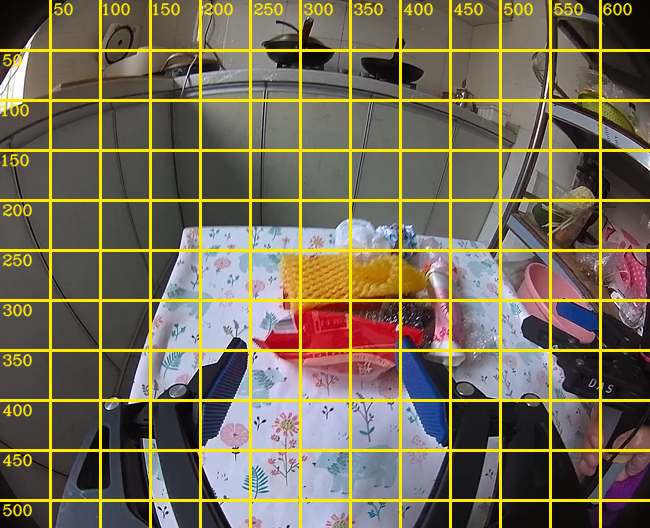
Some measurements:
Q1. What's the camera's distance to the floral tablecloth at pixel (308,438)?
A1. About 16.5cm.

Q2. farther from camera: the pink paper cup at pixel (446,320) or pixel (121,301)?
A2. Looks like pixel (121,301).

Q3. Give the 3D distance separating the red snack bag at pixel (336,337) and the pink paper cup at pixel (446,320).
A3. Looks like 10.3cm.

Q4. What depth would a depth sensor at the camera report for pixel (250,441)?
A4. 15.5cm or so.

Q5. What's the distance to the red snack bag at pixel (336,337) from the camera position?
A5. It's 18.6cm away.

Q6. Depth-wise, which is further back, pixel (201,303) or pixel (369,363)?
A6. Pixel (201,303), by depth.

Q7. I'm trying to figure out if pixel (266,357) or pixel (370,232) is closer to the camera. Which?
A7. Pixel (266,357) is in front.

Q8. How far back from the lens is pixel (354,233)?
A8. Maybe 26.9cm.

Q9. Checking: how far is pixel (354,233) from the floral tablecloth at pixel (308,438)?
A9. It comes to 20.6cm.

